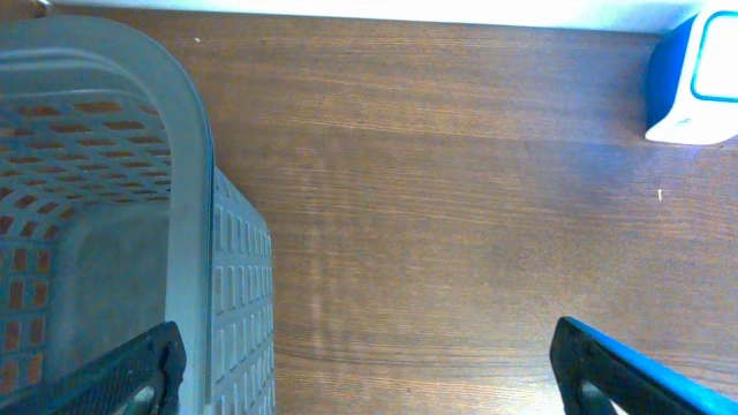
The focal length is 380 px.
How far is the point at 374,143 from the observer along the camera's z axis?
0.451m

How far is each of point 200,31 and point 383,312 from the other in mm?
421

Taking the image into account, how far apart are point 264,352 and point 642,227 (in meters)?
0.436

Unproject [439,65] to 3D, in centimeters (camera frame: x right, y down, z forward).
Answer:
(8.6, -17.9, 46.5)

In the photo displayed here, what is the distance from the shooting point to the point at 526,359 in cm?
40.8

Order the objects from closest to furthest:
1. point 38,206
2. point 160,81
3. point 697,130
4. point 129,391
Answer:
point 129,391 → point 160,81 → point 38,206 → point 697,130

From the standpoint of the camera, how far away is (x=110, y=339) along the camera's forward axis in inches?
16.16

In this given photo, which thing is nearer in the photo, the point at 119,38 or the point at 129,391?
the point at 129,391

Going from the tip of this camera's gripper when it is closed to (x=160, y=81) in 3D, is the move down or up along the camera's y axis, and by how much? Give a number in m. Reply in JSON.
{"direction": "up", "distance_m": 0.092}

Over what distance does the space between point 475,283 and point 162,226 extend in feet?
1.200

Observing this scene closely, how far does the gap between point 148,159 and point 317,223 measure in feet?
0.606

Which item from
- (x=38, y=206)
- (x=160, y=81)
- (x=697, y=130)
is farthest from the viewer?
(x=697, y=130)

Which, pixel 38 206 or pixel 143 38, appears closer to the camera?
pixel 143 38

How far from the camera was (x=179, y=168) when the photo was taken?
0.164 meters

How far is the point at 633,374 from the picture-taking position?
68 millimetres

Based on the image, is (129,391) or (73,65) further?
(73,65)

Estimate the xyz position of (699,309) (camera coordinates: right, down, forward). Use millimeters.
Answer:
(366, 113, 413)

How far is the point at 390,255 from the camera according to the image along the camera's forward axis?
0.429 meters

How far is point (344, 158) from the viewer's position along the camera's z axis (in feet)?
1.471

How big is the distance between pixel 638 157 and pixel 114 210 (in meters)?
0.618

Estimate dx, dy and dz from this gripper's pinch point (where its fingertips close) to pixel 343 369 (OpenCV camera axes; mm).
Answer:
(-29, 143, 314)

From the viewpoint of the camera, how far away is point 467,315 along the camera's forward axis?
41.7 centimetres

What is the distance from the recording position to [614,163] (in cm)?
44.1

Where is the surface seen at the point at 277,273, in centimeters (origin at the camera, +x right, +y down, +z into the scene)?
(-10.6, 7.5, 42.7)

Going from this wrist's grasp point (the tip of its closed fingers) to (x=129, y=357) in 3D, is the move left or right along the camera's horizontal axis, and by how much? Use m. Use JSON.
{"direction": "left", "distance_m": 0.048}

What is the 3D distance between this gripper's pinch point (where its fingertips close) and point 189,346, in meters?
0.095

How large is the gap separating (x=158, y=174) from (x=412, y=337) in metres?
0.308
